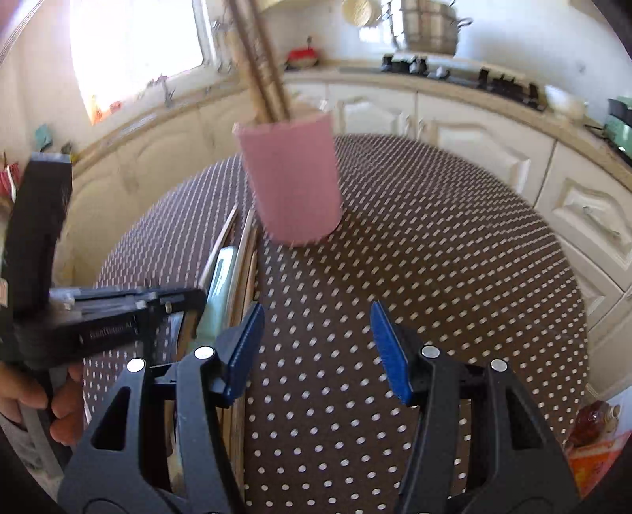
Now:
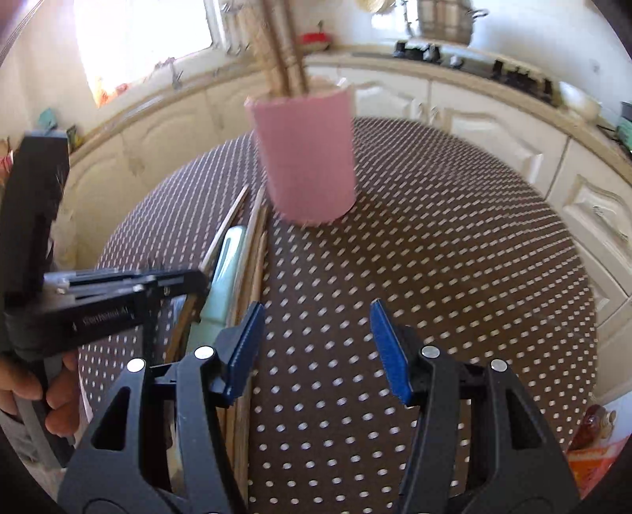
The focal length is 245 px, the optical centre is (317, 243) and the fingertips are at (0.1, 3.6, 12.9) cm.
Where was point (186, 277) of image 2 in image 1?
[186, 295]
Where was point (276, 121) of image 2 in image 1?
[262, 146]
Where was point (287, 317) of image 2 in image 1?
[277, 332]
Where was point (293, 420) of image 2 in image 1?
[285, 427]
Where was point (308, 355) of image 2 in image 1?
[298, 367]
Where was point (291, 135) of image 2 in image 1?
[276, 159]
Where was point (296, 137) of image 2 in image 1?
[281, 162]
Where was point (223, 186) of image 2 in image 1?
[215, 207]
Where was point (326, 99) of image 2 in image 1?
[309, 125]
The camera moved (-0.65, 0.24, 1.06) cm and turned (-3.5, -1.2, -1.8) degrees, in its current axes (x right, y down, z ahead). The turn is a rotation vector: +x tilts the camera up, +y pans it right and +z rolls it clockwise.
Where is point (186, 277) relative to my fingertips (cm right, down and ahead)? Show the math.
Match in image 1: (186, 295)
Lens distortion: too large to triangulate
Estimated depth ≈ 15.7 cm
Right of the camera ≈ -9.5 cm
Down from the camera ≈ 2.4 cm
Offset = (right, down, depth) − fingertips = (-9.5, 2.4, 15.7) − (0.1, 3.6, 12.9) = (-9.6, -1.2, 2.8) cm
Would the fingertips close on that exact spot? no
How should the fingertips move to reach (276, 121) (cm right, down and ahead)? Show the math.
Match in image 1: (262, 146)
Lens distortion: too large to triangulate
Estimated depth ≈ 15.1 cm
Right of the camera ≈ -2.8 cm
Down from the camera ≈ -8.4 cm
Offset = (right, down, depth) − fingertips = (-2.8, -8.4, 15.1) − (0.1, 3.6, 12.9) = (-2.9, -12.0, 2.2) cm
Would the fingertips close on that exact spot? no
